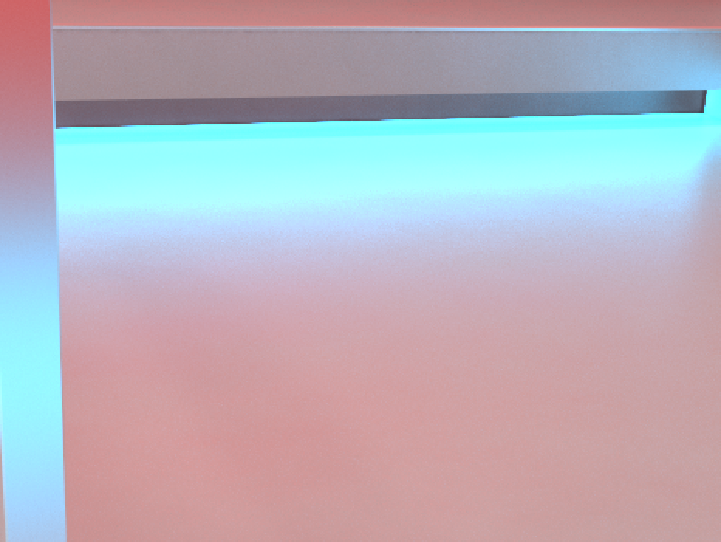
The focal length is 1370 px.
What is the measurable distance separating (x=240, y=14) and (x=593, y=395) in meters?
1.66

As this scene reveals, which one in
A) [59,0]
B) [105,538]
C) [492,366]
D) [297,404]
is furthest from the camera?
[59,0]

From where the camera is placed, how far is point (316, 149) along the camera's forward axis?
3007 mm

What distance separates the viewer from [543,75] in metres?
3.24

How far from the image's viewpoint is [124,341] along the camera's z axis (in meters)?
1.86

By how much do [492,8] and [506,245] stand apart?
1.28 meters

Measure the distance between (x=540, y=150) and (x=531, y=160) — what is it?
4.1 inches

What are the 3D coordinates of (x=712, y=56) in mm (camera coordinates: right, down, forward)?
(871, -529, 3385)

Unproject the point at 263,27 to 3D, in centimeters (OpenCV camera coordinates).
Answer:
(-21, -52, 297)

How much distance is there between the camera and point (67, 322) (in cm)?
192

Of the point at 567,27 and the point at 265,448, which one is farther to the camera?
the point at 567,27

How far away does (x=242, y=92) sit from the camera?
299 centimetres

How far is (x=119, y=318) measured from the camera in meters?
1.94

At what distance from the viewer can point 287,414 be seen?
1653 millimetres

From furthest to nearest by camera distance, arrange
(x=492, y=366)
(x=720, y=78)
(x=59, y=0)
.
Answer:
(x=720, y=78), (x=59, y=0), (x=492, y=366)

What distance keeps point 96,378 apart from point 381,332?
42cm

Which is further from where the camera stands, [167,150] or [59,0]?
[59,0]

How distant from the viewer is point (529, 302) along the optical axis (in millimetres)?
2092

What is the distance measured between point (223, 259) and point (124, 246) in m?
0.17

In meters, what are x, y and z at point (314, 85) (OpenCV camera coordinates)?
(-0.10, -0.41, 3.05)

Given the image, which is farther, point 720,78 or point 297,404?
point 720,78

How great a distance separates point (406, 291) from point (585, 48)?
135cm

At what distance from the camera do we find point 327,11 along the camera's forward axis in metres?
3.27
